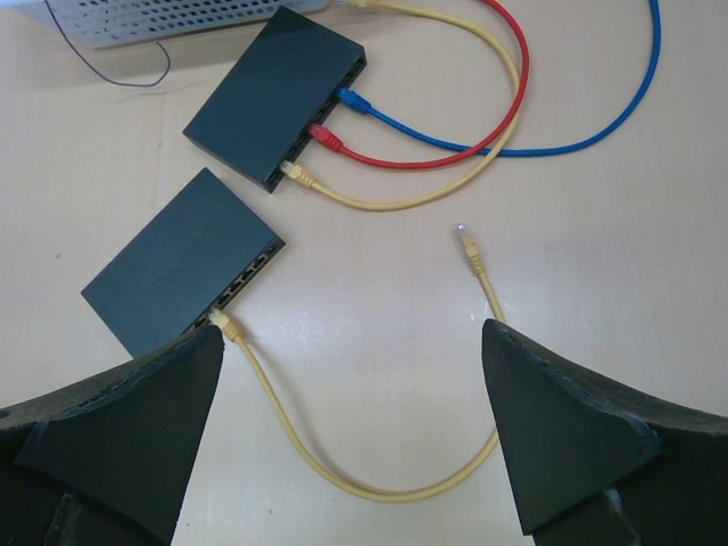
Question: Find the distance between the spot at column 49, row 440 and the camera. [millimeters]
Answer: That's 70 millimeters.

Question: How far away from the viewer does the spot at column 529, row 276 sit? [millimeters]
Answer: I'd estimate 364 millimeters.

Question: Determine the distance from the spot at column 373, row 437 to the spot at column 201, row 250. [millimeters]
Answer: Roughly 211 millimeters.

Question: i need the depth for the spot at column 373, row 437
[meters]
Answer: That's 0.353 meters.

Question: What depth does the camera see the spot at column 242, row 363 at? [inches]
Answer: 15.1 inches, roughly.

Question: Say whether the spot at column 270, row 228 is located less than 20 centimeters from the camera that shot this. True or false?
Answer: false

